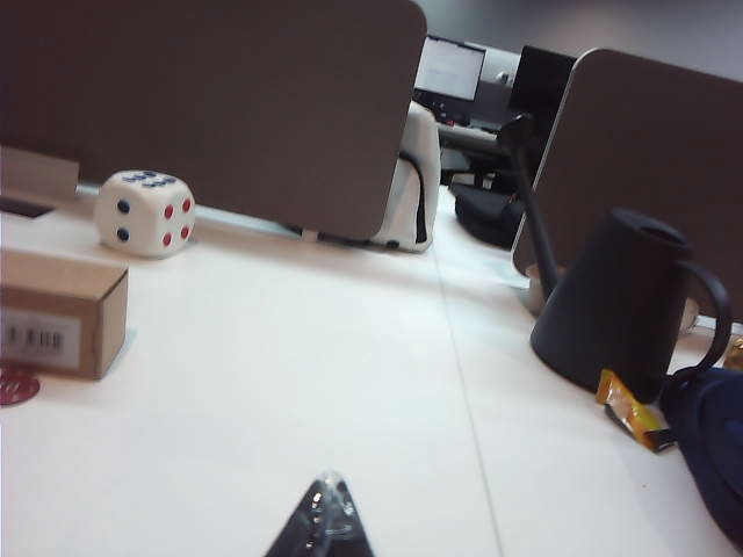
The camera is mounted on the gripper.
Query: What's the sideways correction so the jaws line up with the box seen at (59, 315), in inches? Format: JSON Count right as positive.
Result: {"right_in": -8.6}
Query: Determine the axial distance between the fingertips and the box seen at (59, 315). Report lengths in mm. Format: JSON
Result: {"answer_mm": 236}
